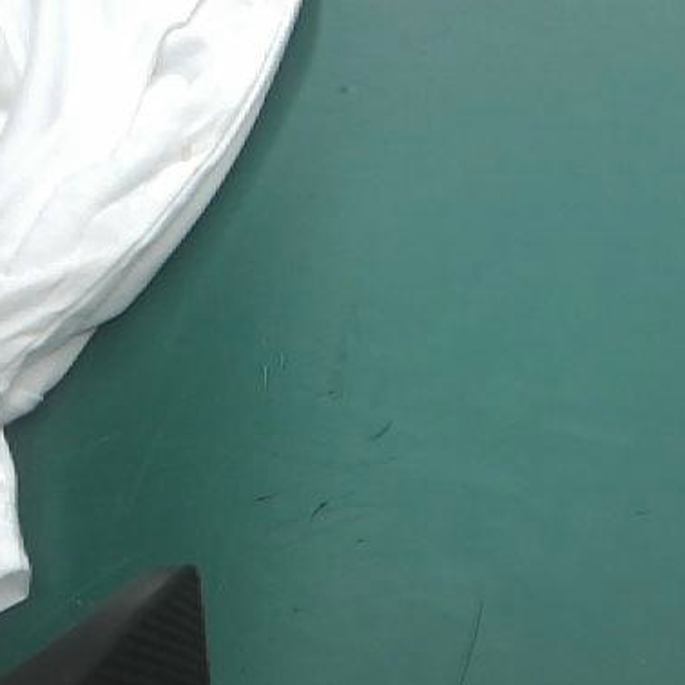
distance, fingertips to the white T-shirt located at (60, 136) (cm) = 30
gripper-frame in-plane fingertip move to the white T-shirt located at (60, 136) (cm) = left by 15 / up by 4
